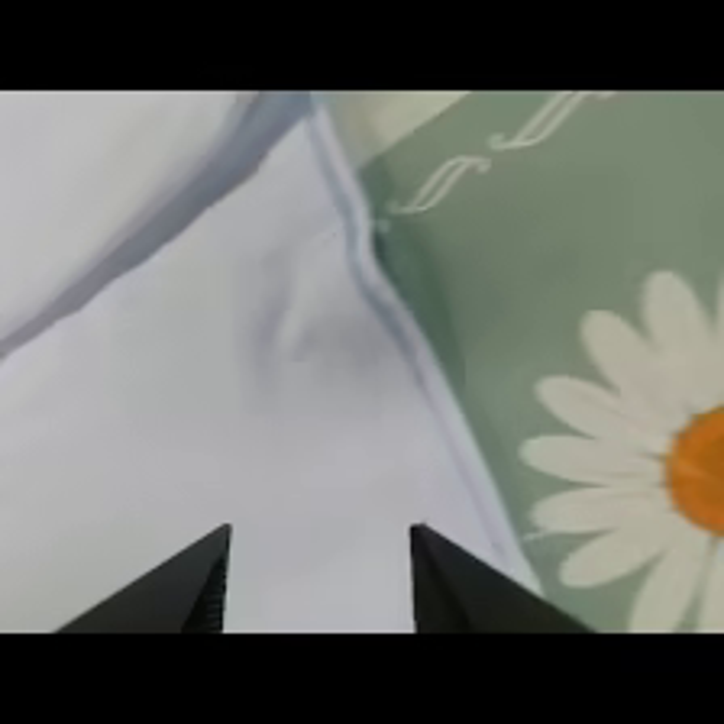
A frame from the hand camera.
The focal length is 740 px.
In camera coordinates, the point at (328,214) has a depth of 0.266 metres.
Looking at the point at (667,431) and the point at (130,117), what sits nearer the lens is the point at (667,431).
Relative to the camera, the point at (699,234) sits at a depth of 0.208 metres.
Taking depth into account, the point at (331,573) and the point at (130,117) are 0.203 metres apart.
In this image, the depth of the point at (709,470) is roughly 0.219 metres.
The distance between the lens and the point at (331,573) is 0.296 metres.
